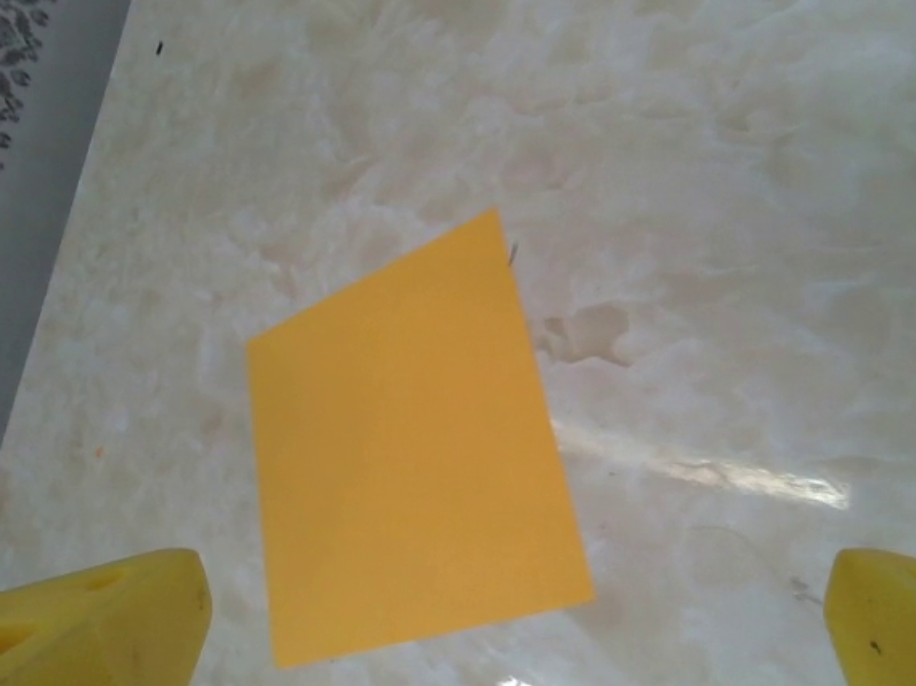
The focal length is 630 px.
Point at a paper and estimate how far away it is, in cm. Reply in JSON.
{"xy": [420, 518], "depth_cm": 30.4}
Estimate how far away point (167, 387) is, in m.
0.422
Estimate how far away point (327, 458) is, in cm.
34.0
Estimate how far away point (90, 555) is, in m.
0.428
